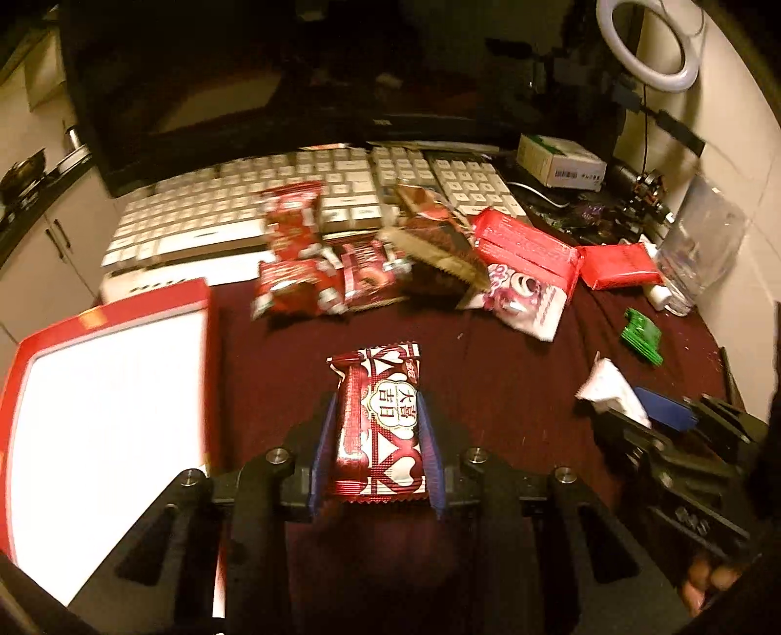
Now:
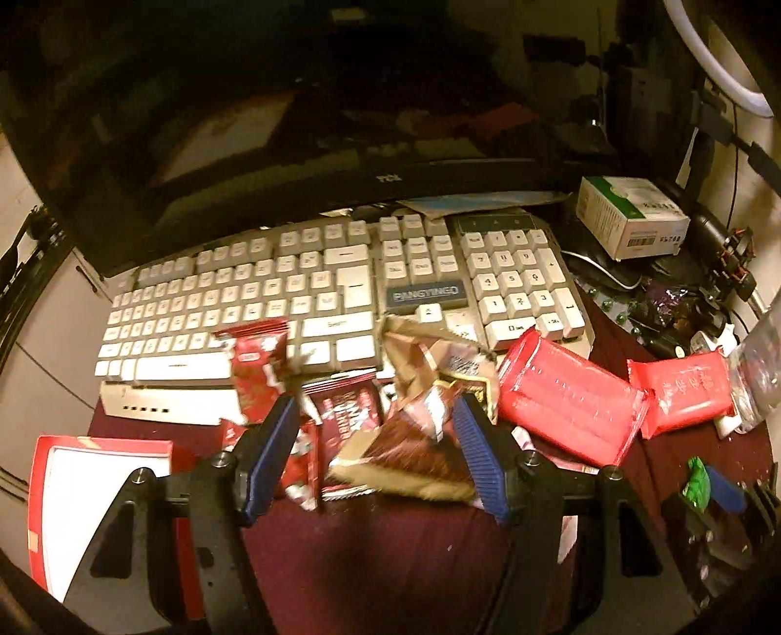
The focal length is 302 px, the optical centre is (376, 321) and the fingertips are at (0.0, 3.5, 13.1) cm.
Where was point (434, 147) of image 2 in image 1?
[404, 107]
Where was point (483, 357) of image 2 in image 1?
[459, 214]
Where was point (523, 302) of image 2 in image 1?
[480, 198]
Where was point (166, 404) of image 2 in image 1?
[186, 275]
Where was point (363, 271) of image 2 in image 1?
[366, 174]
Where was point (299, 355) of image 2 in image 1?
[322, 217]
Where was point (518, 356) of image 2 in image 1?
[481, 222]
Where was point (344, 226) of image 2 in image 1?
[348, 150]
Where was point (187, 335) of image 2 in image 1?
[215, 215]
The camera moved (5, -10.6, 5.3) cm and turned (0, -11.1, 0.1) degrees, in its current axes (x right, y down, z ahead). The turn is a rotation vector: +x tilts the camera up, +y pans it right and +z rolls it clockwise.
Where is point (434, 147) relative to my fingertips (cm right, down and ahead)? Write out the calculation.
In image 1: (404, 107)
Lens distortion: too large to triangulate
Depth by eye ≈ 20.2 cm
Right of the camera ≈ 4.4 cm
Down from the camera ≈ -13.3 cm
From the fingertips = (right, down, depth) - fingertips = (4.4, -13.3, 20.2) - (0.0, 3.5, 13.1) = (4.4, -16.8, 7.1) cm
Is that point where the fingertips would close? no
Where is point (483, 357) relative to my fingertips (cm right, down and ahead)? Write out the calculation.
In image 1: (459, 214)
Lens distortion: too large to triangulate
Depth by eye ≈ 15.5 cm
Right of the camera ≈ 5.8 cm
Down from the camera ≈ 2.0 cm
From the fingertips = (right, down, depth) - fingertips = (5.8, 2.0, 15.5) - (0.0, 3.5, 13.1) = (5.8, -1.5, 2.4) cm
Is that point where the fingertips would close? no
